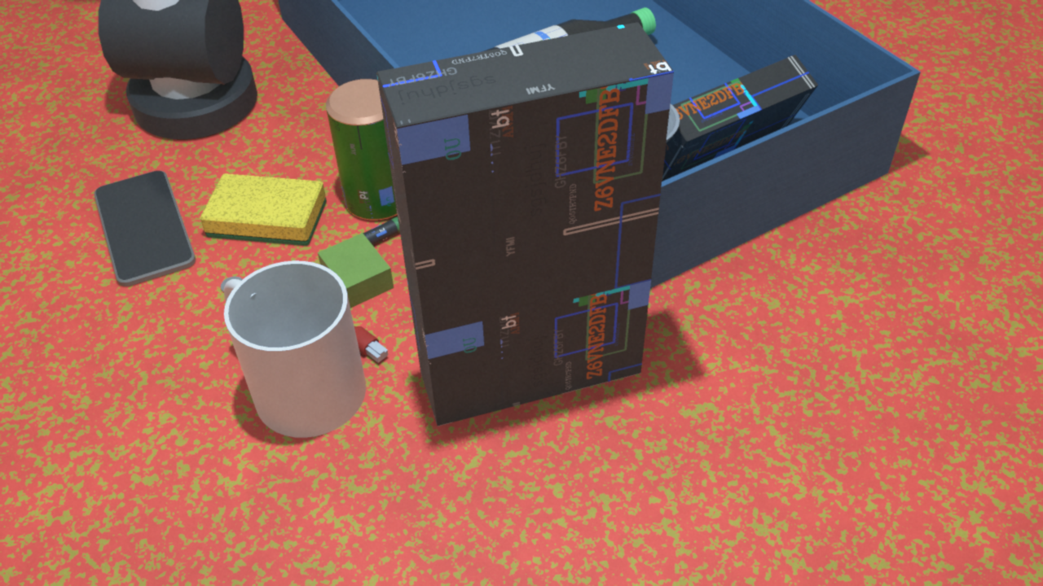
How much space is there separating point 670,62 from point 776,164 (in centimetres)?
29.8

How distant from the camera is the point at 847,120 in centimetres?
89.9

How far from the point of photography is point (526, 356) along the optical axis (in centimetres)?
77.2

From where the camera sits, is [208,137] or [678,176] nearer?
[678,176]

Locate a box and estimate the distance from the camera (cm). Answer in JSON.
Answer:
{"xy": [737, 114], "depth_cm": 92.7}

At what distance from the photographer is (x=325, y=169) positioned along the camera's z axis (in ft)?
3.354

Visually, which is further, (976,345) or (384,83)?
(976,345)

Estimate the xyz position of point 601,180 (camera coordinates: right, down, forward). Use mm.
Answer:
(53, -74, 664)

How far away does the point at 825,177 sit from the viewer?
94.3 cm

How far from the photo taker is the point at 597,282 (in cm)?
73.6

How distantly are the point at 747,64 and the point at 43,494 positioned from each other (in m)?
0.817

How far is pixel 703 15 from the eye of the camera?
1.150 metres

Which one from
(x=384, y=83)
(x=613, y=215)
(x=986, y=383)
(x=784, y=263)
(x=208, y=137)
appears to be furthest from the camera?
(x=208, y=137)

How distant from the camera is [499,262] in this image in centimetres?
69.0

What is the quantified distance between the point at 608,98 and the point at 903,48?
0.677 m

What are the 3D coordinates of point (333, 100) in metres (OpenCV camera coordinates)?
(-0.168, -0.172, 0.898)

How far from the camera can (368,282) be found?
34.79 inches

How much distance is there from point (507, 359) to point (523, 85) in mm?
238
